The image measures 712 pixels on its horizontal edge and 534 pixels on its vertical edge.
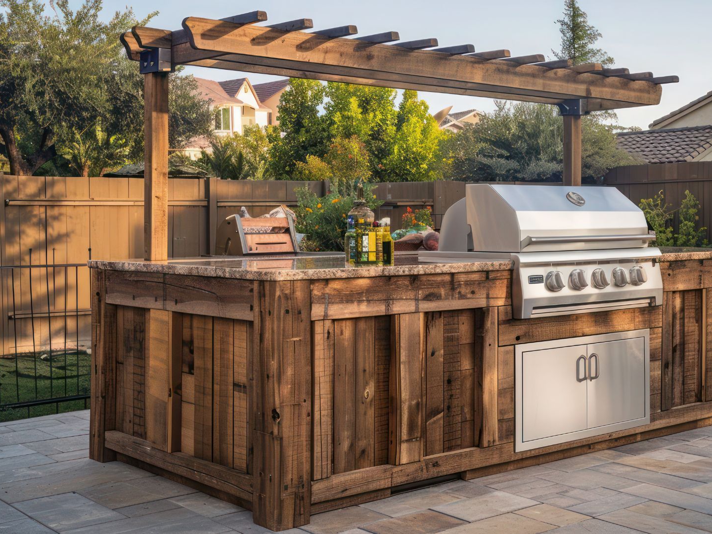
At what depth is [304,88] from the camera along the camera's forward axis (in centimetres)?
3019

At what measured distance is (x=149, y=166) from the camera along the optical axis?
445 centimetres

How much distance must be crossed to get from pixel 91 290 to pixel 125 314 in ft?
0.82

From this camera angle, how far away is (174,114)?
59.3ft

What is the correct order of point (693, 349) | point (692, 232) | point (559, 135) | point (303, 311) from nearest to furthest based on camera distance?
point (303, 311), point (693, 349), point (692, 232), point (559, 135)

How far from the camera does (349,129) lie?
30.3 meters

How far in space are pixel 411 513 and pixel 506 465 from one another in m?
0.83

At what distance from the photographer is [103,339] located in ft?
14.1

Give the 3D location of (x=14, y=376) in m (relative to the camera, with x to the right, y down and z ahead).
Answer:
(-3.01, 0.97, 7.56)

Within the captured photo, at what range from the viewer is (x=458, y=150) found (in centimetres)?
2301

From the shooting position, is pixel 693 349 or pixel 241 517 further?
pixel 693 349

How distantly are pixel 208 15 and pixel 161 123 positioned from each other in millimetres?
609

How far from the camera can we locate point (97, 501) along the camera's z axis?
143 inches

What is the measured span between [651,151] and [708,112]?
1.94 meters

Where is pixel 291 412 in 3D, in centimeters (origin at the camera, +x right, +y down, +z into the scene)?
(-25, 56, 325)

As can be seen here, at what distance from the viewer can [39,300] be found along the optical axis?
8945 millimetres

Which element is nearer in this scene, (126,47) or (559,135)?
(126,47)

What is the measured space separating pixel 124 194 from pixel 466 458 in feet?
22.0

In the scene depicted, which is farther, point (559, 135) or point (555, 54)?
point (555, 54)

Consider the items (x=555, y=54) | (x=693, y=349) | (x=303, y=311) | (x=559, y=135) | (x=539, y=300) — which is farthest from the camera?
(x=555, y=54)

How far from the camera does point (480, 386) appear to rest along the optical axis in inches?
152

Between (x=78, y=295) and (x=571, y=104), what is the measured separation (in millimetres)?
5719

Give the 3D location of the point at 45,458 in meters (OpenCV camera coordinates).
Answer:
(-1.60, 0.99, 4.41)
